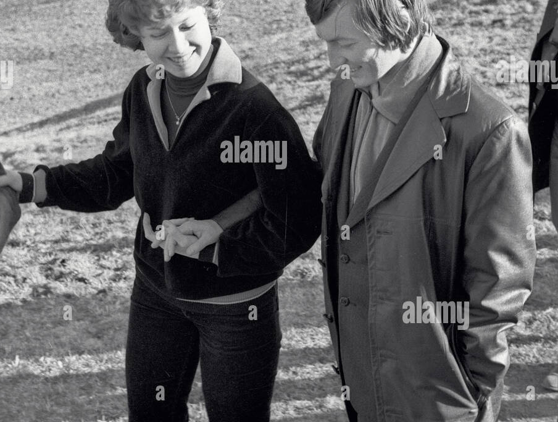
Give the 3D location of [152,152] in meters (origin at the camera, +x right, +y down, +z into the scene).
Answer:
(-0.32, -0.15, 2.08)

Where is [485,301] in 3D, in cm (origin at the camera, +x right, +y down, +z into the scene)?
(44, 19, 179)

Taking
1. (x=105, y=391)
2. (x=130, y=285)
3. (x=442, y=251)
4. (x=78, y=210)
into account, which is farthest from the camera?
(x=130, y=285)

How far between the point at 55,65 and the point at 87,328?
6.88ft

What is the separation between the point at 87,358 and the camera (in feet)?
11.7

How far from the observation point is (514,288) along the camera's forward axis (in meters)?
1.81

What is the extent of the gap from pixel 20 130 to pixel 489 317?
3.93 meters

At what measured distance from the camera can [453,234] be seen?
5.90 ft

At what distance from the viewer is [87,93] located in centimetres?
535

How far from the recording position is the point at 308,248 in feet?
6.91

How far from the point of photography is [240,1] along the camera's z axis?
583cm

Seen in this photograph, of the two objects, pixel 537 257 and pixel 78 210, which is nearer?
pixel 78 210

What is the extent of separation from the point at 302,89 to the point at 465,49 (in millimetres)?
1360

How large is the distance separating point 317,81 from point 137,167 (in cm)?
391

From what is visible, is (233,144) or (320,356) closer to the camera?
(233,144)

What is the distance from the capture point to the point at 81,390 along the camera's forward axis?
11.0 feet

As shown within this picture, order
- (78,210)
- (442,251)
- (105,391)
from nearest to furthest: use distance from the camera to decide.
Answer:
(442,251) < (78,210) < (105,391)

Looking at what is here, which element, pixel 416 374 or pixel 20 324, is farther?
pixel 20 324

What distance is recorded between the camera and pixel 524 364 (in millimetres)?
3397

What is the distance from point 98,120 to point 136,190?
129 inches

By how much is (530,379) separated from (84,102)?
3.30 m

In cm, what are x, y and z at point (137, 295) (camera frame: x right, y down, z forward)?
(-37, 22, 219)

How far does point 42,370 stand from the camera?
3.47 metres
